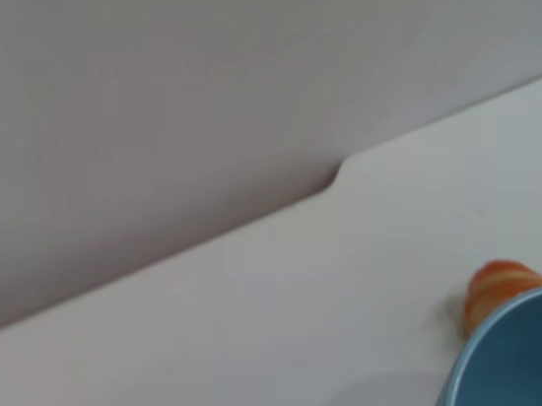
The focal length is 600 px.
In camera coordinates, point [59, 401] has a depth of 28.8 centimeters.
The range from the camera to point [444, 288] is 37.8 centimeters.
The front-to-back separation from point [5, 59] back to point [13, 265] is 6.8 centimeters.
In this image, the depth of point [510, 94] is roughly 60.3 centimeters.
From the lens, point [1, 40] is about 25.3 centimeters away.
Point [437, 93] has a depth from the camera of 51.6 centimeters.
